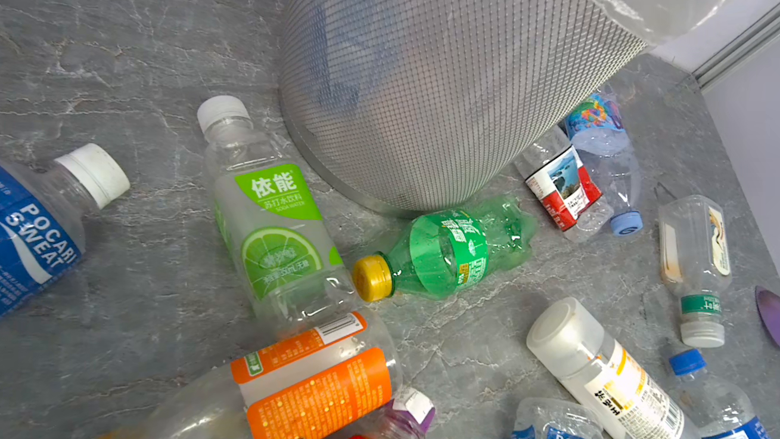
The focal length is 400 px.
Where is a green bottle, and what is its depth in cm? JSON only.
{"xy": [456, 244], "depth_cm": 29.3}
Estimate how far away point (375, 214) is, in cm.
34.5
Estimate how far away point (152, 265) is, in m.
0.257
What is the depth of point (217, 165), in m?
0.249
